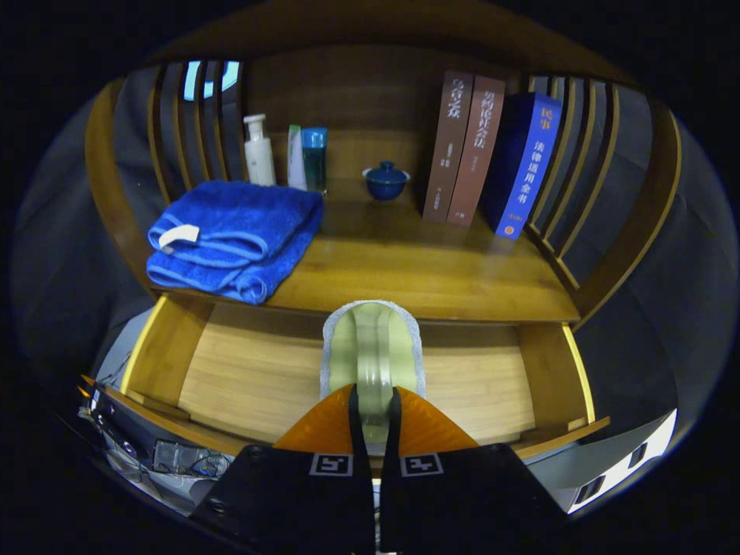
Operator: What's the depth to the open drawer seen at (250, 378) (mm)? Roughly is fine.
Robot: ~279 millimetres
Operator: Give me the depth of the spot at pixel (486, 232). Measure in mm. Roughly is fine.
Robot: ~348 millimetres
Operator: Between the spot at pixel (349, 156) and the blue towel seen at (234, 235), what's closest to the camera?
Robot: the blue towel seen at (234, 235)
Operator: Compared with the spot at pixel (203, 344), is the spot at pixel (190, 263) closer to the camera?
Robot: yep
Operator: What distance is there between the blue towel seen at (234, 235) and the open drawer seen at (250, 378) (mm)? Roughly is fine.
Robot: ~207 millimetres
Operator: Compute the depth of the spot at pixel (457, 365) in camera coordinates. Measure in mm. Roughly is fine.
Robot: ~303 millimetres
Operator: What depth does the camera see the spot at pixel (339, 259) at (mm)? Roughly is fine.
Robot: ~286 millimetres
